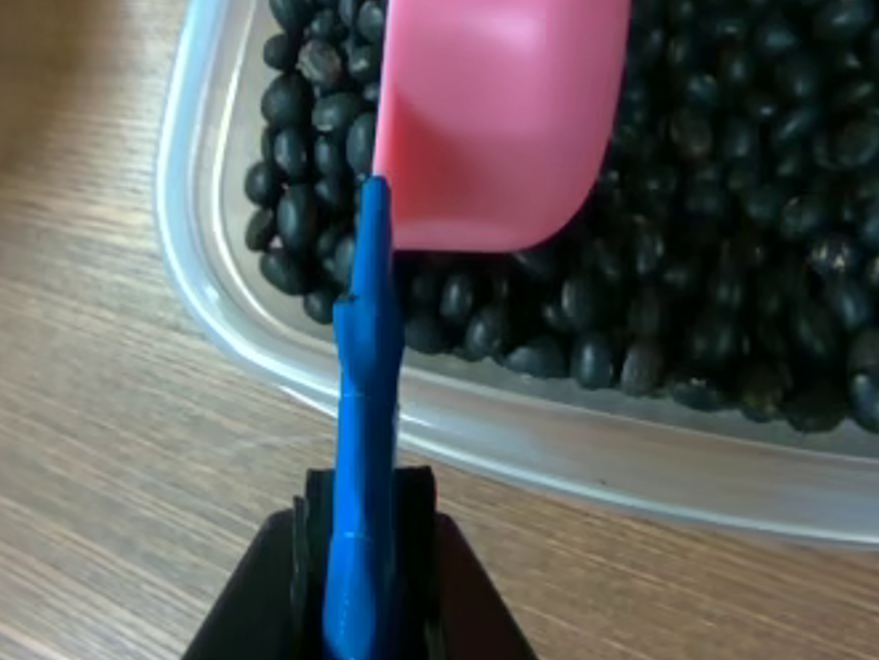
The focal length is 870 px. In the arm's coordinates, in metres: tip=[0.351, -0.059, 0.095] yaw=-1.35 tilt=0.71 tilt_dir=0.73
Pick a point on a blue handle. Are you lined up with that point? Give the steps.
Blue handle: pixel (366, 318)
Spot straight below the gripper: (558, 475)
Gap right in the picture ≈ 0.004 m
Gap up in the picture ≈ 0.026 m
Picture right, in the arm's axes = (cos(yaw), sin(yaw)) = (cos(-1.35), sin(-1.35)) = (0.219, -0.976)
Picture up, in the arm's axes = (-sin(yaw), cos(yaw)) = (0.976, 0.219)
Move = gap right × picture right + gap up × picture up = 0.004 × (0.219, -0.976) + 0.026 × (0.976, 0.219) = (0.026, 0.002) m
Goal = tip + move = (0.351, -0.059) + (0.026, 0.002) = (0.377, -0.057) m
Distance to move = √(0.026² + 0.002²) = 0.026 m
Lined up (within 0.02 m)? 0.026 ≥ 0.02, so no
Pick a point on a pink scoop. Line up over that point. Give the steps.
Pink scoop: pixel (510, 1)
Spot straight below the gripper: (558, 475)
Gap right in the picture ≈ 0.013 m (measured parallel to the ground, though from here the point appears left of the landing spot)
Gap up in the picture ≈ 0.072 m
Picture right, in the arm's axes = (cos(yaw), sin(yaw)) = (cos(-1.35), sin(-1.35)) = (0.219, -0.976)
Picture up, in the arm's axes = (-sin(yaw), cos(yaw)) = (0.976, 0.219)
Move = gap right × picture right + gap up × picture up = 0.013 × (0.219, -0.976) + 0.072 × (0.976, 0.219) = (0.073, 0.003) m
Goal = tip + move = (0.351, -0.059) + (0.073, 0.003) = (0.424, -0.056) m
Distance to move = √(0.073² + 0.003²) = 0.073 m
Already lined up (within 0.02 m)? 0.073 ≥ 0.02, so no
